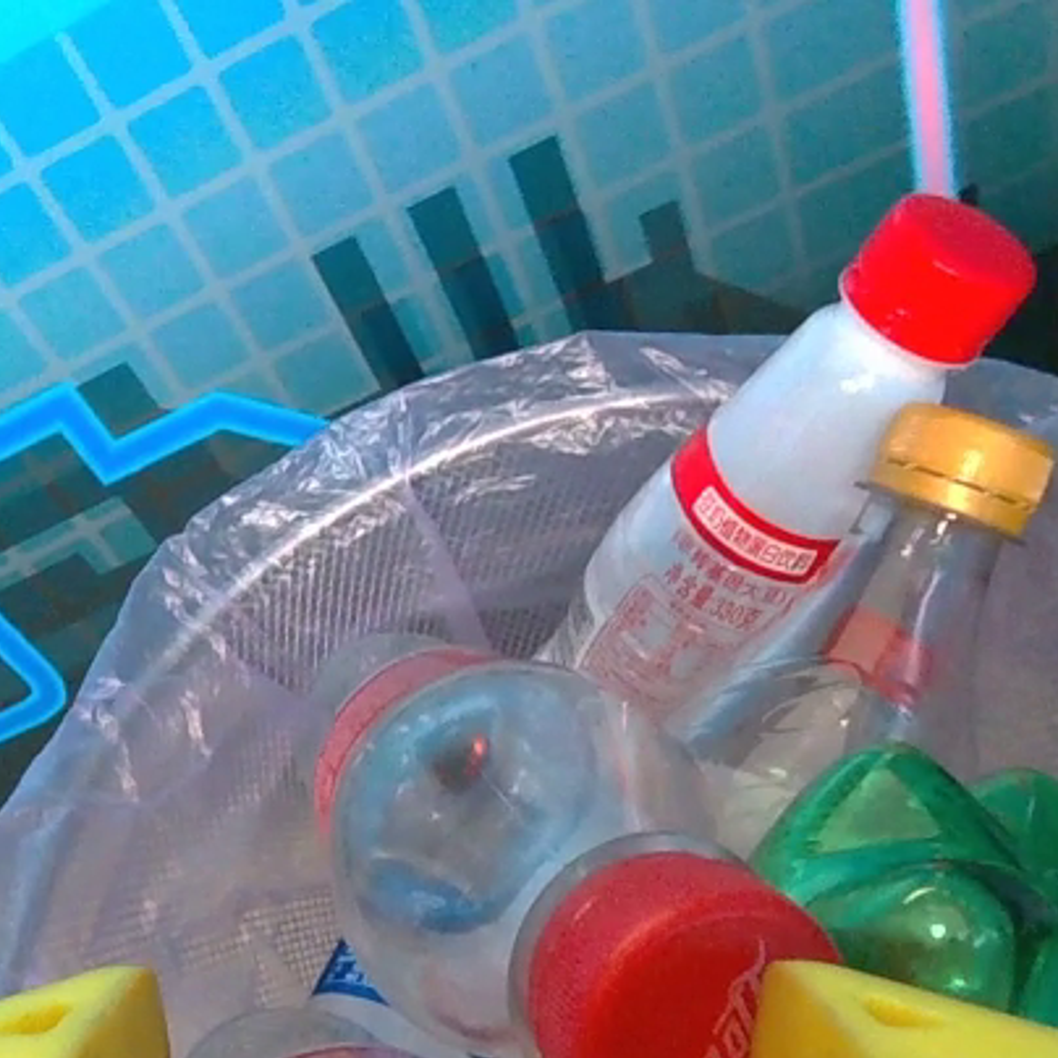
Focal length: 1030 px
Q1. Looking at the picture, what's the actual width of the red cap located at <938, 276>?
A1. About 0.031 m

